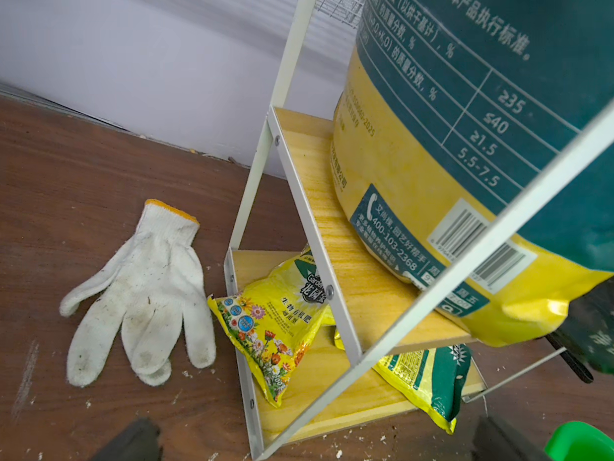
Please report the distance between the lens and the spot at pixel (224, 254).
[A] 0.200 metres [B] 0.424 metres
B
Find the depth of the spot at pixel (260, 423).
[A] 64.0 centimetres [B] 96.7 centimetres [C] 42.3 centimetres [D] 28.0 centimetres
D
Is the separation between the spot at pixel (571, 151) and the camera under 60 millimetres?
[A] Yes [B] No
B
